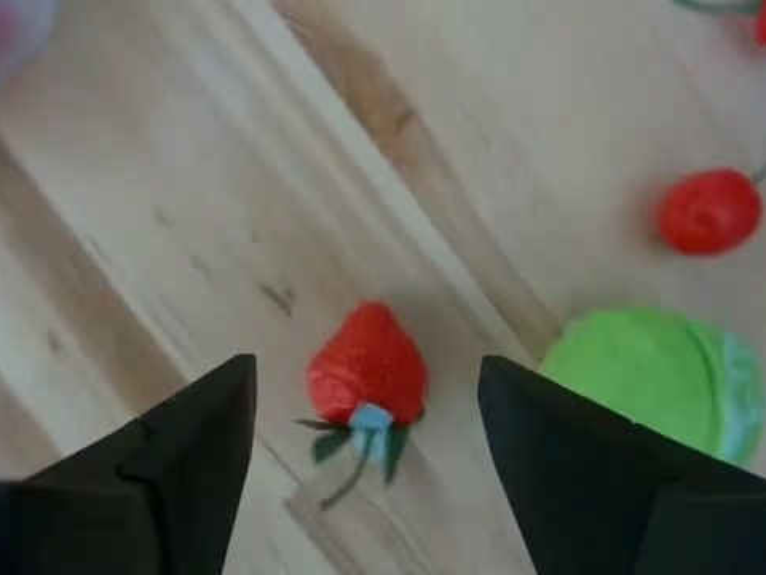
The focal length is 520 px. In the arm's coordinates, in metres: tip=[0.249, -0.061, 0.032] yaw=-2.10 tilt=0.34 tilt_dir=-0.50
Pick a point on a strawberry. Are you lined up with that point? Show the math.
Strawberry: at (364, 368)
Spot straight below the gripper: (375, 370)
Error right in the image ≈ -0.003 m
Error up in the image ≈ 0.001 m
Image right, in the arm's axes = (cos(yaw), sin(yaw)) = (cos(-2.10), sin(-2.10)) = (-0.505, -0.863)
Image up, in the arm's axes = (-sin(yaw), cos(yaw)) = (0.863, -0.505)
Move = error right × image right + error up × image up = -0.003 × (-0.505, -0.863) + 0.001 × (0.863, -0.505) = (0.002, 0.002) m
New position = tip + move = (0.249, -0.061) + (0.002, 0.002) = (0.251, -0.059) m
Length of the move = √(0.002² + 0.002²) = 0.003 m
Lined up (within 0.02 m)? 0.003 < 0.02, so yes
